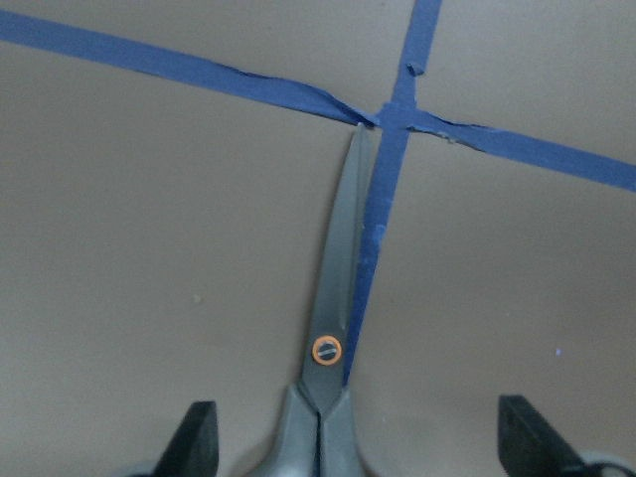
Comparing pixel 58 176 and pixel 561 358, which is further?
pixel 561 358

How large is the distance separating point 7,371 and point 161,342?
0.184ft

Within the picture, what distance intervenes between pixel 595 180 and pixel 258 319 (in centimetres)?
14.0

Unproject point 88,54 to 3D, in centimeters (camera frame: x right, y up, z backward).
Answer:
(-7.9, 6.4, -15.8)

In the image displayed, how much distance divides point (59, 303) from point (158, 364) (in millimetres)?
42

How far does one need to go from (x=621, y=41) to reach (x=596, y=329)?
112 millimetres

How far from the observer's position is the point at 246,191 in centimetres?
16.8

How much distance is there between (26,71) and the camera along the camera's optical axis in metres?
0.16

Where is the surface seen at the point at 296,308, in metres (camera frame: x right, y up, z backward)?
(-0.009, -0.026, -0.173)

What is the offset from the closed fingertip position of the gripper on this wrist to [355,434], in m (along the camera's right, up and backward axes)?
(0.002, -0.017, -0.017)

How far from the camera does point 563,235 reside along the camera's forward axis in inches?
7.05

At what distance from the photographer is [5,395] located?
0.549ft

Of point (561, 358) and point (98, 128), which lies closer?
point (98, 128)

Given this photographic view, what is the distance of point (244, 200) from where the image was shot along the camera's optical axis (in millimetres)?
168

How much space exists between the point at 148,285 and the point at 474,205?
0.12 m

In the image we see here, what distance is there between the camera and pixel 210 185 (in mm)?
166

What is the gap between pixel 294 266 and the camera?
172mm

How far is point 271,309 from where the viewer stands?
0.17 meters

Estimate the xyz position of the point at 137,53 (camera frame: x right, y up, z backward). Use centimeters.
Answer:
(-6.3, 6.5, -16.0)

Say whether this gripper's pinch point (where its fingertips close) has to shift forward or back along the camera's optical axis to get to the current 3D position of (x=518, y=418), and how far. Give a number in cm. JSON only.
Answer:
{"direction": "back", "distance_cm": 3.1}

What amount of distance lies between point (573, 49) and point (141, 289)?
0.18 metres

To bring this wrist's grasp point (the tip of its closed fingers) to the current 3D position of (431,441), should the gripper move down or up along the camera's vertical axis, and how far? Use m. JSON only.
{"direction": "down", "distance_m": 0.022}

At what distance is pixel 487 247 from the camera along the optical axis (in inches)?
6.97

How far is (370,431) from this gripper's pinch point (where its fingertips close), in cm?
2.7
